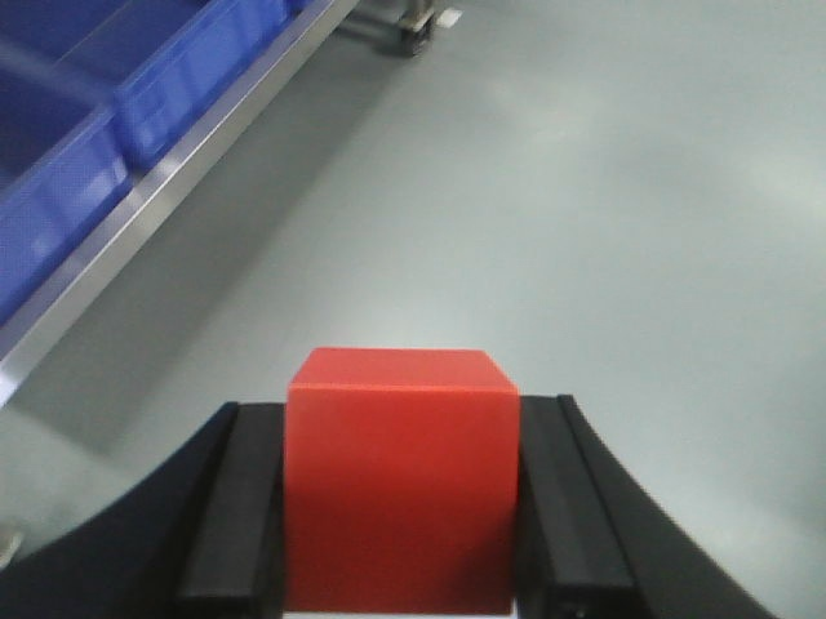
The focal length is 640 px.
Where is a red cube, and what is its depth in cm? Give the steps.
Position in the image: (403, 437)
Edge pixels: (284, 479), (516, 482)
Size in the image = sqrt((516 - 284)**2 + (482 - 479)**2) = 232 px
Actual size ~ 3.6 cm
Distance = focal length * actual size / size in the image = 640 * 3.6 / 232 = 9.9 cm
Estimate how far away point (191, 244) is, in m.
1.355
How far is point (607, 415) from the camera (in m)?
1.193
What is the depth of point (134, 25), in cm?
114.8
